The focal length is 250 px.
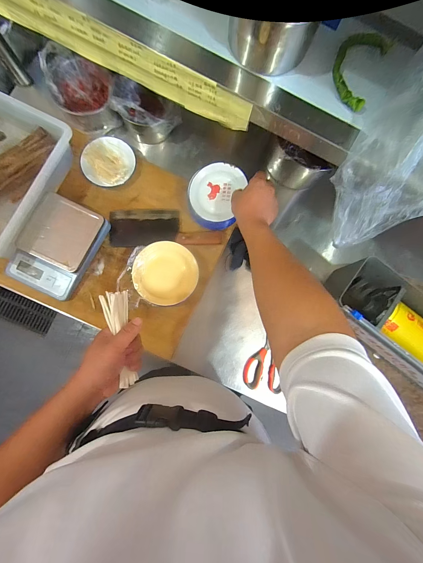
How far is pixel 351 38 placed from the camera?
16.34 inches

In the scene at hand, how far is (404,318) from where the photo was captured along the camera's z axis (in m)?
0.51

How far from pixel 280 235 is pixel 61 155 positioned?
65.4 centimetres

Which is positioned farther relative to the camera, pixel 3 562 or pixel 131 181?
pixel 131 181

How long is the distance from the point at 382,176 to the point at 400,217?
2.99 inches

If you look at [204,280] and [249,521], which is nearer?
[249,521]

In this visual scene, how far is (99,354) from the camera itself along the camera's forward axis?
0.38 metres

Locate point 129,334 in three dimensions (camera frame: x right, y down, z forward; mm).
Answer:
(-131, 84, 394)

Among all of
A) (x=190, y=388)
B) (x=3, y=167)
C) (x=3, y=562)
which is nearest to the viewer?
(x=3, y=562)

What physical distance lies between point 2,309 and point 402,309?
1.76 metres

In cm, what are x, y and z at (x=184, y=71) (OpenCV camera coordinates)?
(-4.6, -34.8, 41.8)

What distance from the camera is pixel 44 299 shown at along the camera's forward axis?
60.4 centimetres

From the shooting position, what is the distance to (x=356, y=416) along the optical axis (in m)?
0.21

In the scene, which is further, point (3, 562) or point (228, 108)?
point (228, 108)

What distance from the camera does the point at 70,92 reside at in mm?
669

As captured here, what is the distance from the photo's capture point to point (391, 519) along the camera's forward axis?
0.16m

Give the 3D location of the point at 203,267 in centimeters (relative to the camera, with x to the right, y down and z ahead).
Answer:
(-2.2, -3.5, 65.4)

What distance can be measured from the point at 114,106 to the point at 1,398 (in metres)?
1.51

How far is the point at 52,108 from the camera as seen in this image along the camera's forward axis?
2.563 feet

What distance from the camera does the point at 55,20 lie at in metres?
0.44

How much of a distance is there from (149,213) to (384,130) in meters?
0.50

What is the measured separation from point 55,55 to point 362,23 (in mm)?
690

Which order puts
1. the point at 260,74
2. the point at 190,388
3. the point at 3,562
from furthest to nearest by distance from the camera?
the point at 260,74 > the point at 190,388 > the point at 3,562
